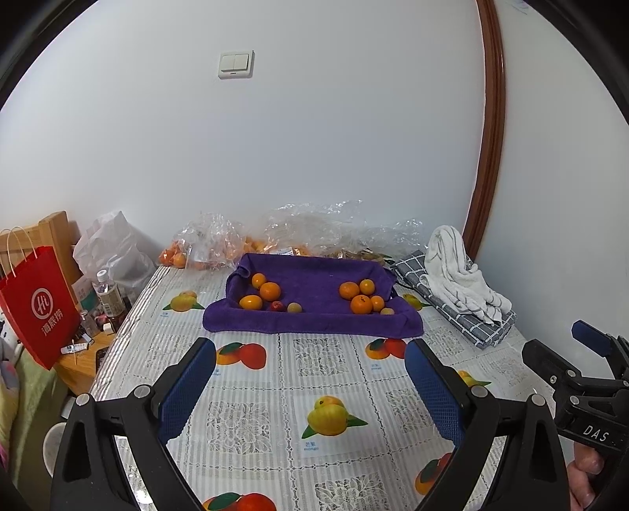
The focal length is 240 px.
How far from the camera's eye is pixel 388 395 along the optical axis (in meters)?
0.308

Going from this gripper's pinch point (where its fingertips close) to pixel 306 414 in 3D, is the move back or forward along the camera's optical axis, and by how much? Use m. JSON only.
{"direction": "forward", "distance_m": 0.144}

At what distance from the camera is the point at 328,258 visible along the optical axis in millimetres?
573

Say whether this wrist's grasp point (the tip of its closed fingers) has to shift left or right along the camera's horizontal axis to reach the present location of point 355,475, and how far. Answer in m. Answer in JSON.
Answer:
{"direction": "right", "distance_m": 0.051}

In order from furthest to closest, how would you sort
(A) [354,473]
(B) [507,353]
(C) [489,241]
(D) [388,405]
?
(C) [489,241], (B) [507,353], (D) [388,405], (A) [354,473]

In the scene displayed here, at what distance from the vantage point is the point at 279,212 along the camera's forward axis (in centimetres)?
61.2

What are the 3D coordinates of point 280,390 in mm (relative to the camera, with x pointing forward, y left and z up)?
(303, 42, -162)

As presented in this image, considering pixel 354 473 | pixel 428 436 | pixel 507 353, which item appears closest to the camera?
pixel 354 473

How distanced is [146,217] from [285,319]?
0.552 metres

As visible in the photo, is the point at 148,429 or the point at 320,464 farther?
the point at 320,464

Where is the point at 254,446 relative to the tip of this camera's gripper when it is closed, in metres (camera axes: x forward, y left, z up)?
(0.094, 0.066, -0.168)

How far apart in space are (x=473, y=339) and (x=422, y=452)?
276 mm

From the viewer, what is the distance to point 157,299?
42.6 centimetres

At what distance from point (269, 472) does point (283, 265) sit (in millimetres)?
436

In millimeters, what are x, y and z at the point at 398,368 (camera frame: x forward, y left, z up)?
(354, -142, -155)

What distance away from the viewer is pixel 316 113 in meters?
0.519

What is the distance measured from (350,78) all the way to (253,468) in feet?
2.609

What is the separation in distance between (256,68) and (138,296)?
2.245 ft

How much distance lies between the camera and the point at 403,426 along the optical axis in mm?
258

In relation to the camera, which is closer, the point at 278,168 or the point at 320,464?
the point at 320,464

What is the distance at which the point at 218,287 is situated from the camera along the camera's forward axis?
491 mm

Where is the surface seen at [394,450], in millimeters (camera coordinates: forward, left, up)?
(228, -104, -221)

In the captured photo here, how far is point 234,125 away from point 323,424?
0.653m

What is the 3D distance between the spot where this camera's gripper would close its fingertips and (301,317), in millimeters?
268

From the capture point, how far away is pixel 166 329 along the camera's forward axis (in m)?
0.366

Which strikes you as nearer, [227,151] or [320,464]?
[320,464]

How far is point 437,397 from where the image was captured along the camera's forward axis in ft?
0.243
